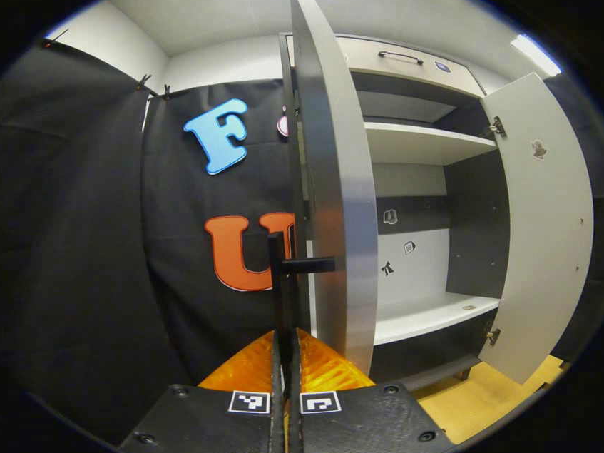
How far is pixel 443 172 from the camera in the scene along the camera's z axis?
2.004ft

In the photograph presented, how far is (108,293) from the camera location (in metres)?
0.494

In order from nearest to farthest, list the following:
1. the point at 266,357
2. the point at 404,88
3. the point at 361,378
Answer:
the point at 361,378
the point at 266,357
the point at 404,88

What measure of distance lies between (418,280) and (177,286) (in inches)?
31.91

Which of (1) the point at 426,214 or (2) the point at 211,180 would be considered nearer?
(1) the point at 426,214

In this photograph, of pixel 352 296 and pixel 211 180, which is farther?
pixel 211 180

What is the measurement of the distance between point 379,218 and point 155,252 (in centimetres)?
75.7

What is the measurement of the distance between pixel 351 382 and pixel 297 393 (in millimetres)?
27

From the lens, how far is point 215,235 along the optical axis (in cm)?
74.0

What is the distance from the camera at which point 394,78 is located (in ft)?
1.157

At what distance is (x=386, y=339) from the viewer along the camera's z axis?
1.171 ft

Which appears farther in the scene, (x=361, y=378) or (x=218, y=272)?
(x=218, y=272)

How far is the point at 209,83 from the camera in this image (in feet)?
2.755

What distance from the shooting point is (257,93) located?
2.540 ft

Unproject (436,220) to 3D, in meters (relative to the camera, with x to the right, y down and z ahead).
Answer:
(0.409, -0.025, 0.611)

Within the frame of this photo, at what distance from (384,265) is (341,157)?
0.552 meters

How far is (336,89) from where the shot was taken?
0.125 meters

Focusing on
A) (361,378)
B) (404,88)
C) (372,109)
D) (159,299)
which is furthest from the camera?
(159,299)

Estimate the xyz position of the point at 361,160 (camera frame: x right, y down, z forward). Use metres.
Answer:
(0.035, -0.043, 0.125)

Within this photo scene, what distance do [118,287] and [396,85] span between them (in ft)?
3.296

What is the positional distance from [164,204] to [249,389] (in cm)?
80.9

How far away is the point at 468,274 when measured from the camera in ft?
1.708

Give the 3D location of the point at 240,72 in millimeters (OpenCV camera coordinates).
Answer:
(-289, -874, 860)
